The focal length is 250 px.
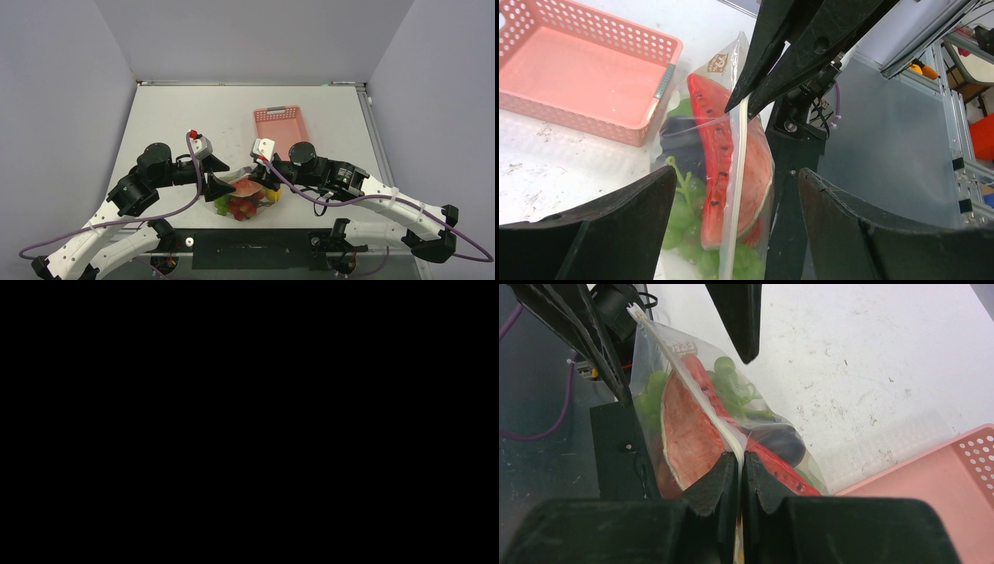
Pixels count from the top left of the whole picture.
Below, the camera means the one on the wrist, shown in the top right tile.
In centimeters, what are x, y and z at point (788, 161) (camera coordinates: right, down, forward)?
(8.8, 3.7, 51.8)

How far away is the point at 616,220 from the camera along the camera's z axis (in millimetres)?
81

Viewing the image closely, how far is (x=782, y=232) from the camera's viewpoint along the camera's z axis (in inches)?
17.72

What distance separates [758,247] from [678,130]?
0.365ft

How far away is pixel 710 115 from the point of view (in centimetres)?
19.4

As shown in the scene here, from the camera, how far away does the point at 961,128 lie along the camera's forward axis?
29.48 inches

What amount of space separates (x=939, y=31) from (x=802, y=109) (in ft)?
1.322

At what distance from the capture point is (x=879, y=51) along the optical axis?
0.739 metres

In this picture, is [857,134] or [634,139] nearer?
[634,139]

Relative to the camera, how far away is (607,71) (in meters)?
0.490

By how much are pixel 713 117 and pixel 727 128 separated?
1.7 cm

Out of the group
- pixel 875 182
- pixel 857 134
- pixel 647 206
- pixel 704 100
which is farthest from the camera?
pixel 857 134

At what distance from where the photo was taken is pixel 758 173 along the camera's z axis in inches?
7.69

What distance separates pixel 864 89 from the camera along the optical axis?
700mm

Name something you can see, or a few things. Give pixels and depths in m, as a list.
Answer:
- zip-top bag [729,76]: 0.195 m

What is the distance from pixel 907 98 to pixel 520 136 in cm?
91.4

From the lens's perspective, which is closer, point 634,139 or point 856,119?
point 634,139

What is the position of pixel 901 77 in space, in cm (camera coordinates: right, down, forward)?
(48.6, -20.6, 78.1)
